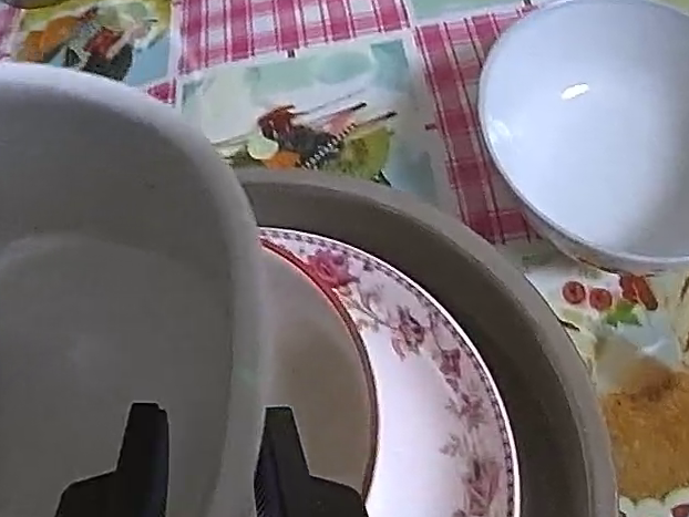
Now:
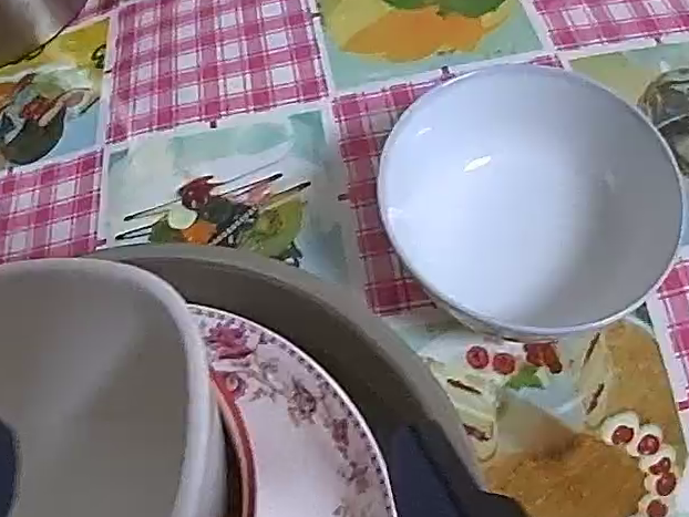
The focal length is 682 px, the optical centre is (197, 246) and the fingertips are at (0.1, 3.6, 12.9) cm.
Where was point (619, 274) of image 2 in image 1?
out of view
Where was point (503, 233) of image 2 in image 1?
[603, 162]
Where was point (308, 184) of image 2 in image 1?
[394, 113]
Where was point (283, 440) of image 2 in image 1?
[388, 372]
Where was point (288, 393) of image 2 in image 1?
[393, 323]
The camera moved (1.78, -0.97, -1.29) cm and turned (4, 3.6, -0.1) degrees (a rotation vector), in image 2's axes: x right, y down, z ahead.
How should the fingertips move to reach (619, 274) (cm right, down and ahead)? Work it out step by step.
Same point in image 1: out of view, so can't triangulate
Estimated depth: about 21.1 cm
Right of the camera: about 15.2 cm
Down from the camera: about 1.0 cm
Offset = (right, down, depth) - fingertips = (15.2, 1.0, 21.1) - (0.1, 3.6, 12.9) = (15.1, -2.6, 8.2) cm
Between the fingers? no
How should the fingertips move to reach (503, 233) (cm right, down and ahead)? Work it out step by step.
Same point in image 1: (603, 162)
Lens distortion: too large to triangulate
Estimated depth: about 25.4 cm
Right of the camera: about 12.3 cm
Down from the camera: about -0.5 cm
Offset = (right, down, depth) - fingertips = (12.3, -0.5, 25.4) - (0.1, 3.6, 12.9) = (12.2, -4.1, 12.5) cm
Between the fingers? no
